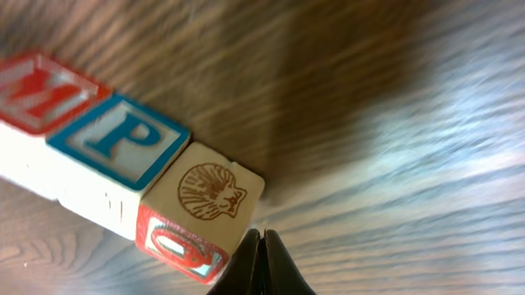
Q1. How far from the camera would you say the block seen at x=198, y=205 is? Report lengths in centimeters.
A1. I'd say 8.1 centimeters.

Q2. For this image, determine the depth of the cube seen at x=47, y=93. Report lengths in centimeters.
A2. Looks like 8.1 centimeters.

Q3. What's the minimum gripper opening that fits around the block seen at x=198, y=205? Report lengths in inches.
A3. 1.2 inches

